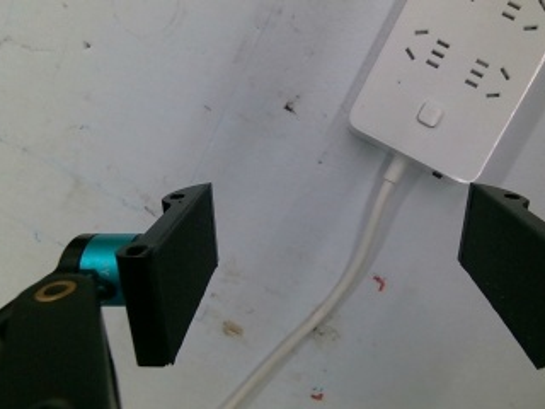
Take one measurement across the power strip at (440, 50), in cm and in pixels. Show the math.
Real size ≈ 8.4 cm
Edge pixels: (395, 24), (522, 96)
Size in pixels = sqrt((522 - 395)^2 + (96 - 24)^2) = 146 px
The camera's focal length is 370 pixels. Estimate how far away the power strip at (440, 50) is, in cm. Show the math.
Depth = focal length * real size / size in pixels = 370 * 8.4 / 146 = 21.3 cm
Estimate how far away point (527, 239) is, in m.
0.084
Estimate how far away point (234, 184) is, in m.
0.259
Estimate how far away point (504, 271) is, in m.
0.093
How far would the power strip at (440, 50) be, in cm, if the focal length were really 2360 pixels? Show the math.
Depth = focal length * real size / size in pixels = 2360 * 8.4 / 146 = 135.8 cm
